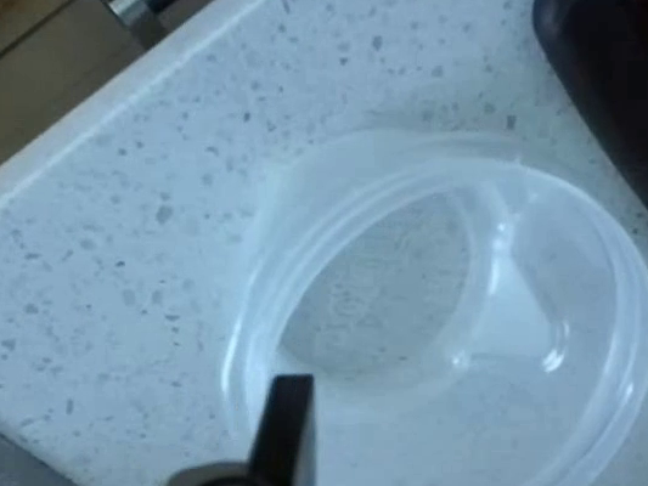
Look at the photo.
Taking point (x=15, y=425) as the closer one, how much farther is point (x=624, y=212)? Tell me briefly.
4.1 centimeters more distance.
Quick one: depth of the cup located at (x=434, y=349)? Tell me briefly.
Roughly 30.2 centimeters.
Point (x=45, y=468) is how far from the camera? Answer in a sentence.
Its depth is about 27.3 centimeters.
Check whether the distance from the camera to the bench located at (x=83, y=267) exceeds 55 centimeters. Yes or no?
No
